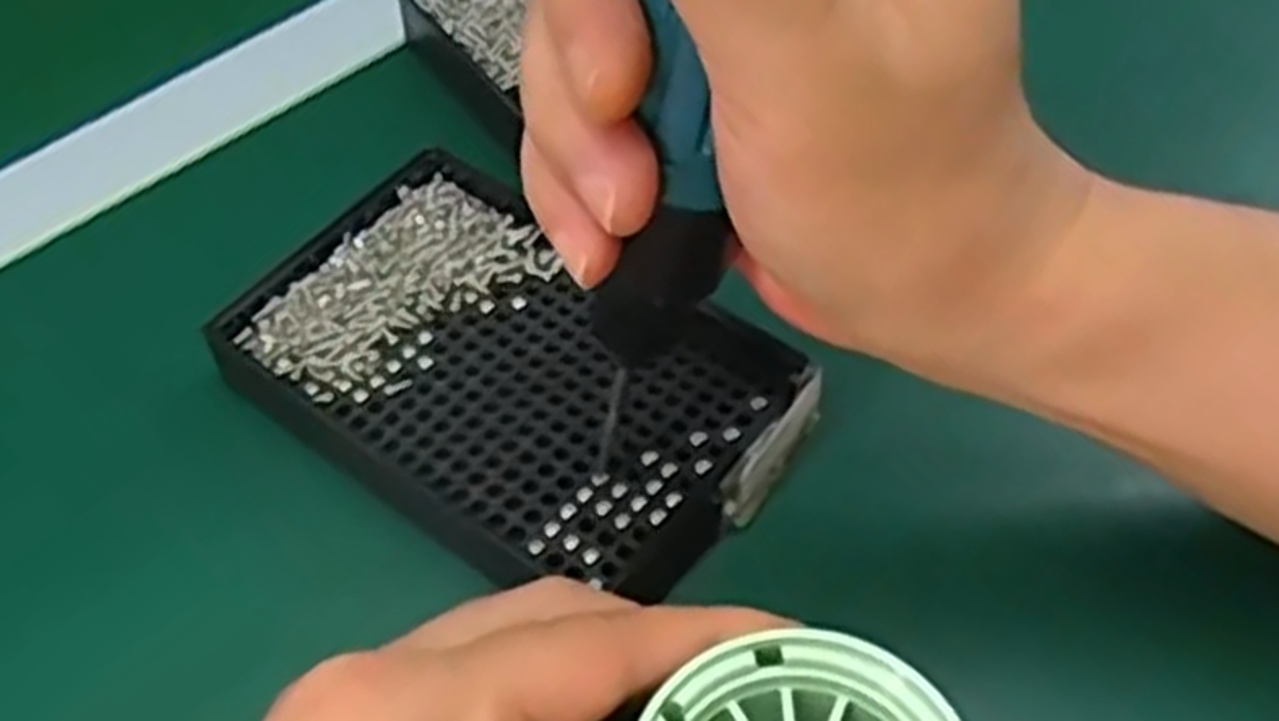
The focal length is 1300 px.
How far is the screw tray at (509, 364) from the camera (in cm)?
34.2
